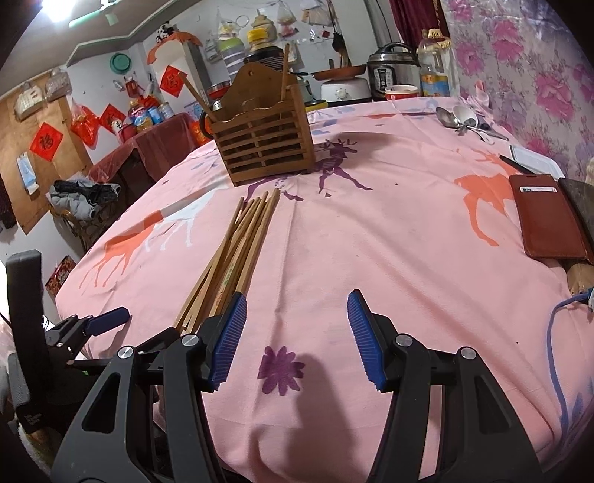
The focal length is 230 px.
Question: Tell me the distance from the viewpoint to the oil bottle at (436, 71). [inches]
Answer: 20.5

Question: Tell me the distance from the viewpoint to the holder at (262, 143). [inches]
Answer: 12.8

Question: Tell me the distance from the viewpoint to pixel (143, 88). [inches]
Answer: 81.2

Question: Tell me the distance from the viewpoint to the rice cooker at (390, 71). [inches]
Answer: 26.7

Question: Tell me the distance from the viewpoint to pixel (427, 321). [inches]
Answer: 4.8

Question: Tell me the distance from the viewpoint to pixel (438, 392). [inches]
Answer: 3.3

Question: How much is the distance from the holder at (262, 143) to pixel (439, 276)? [inches]
Answer: 11.7

Question: Could you estimate how far pixel (369, 414) is from the camera? [inches]
Answer: 3.6

